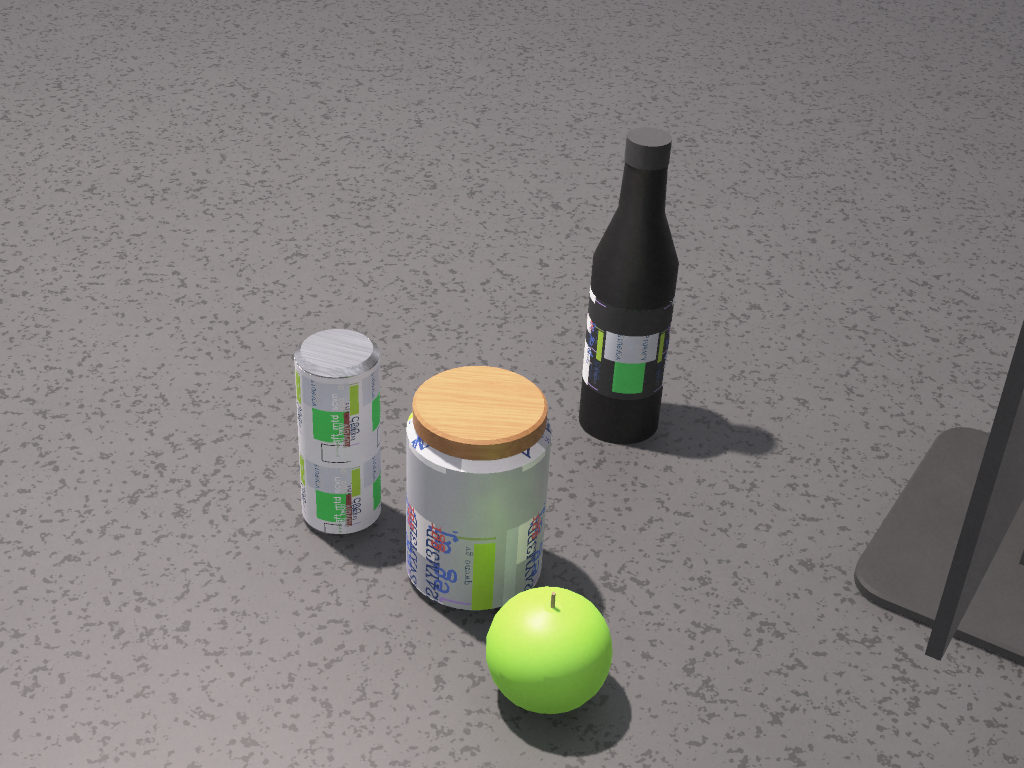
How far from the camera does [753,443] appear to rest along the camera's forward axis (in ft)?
3.41

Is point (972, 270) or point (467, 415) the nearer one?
point (467, 415)

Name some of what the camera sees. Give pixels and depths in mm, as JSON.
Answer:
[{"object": "can", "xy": [339, 430], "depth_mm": 878}]

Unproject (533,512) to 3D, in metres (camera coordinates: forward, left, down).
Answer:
(0.849, -0.013, 0.078)

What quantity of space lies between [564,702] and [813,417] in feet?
1.25

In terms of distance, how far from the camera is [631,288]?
955 mm

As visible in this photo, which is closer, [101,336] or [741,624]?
[741,624]

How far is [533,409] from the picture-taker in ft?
2.72

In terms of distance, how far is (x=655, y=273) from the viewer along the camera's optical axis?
3.126 ft

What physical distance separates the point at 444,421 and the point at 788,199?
26.38 inches

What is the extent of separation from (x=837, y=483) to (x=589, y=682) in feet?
1.01

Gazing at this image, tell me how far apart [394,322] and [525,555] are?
34.7 centimetres

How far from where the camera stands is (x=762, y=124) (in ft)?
4.99

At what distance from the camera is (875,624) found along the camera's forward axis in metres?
0.89

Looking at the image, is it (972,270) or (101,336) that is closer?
(101,336)

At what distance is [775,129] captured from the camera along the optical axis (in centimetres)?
151.2

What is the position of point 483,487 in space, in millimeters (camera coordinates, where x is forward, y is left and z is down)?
(816, 17, 60)

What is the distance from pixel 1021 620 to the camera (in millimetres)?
880
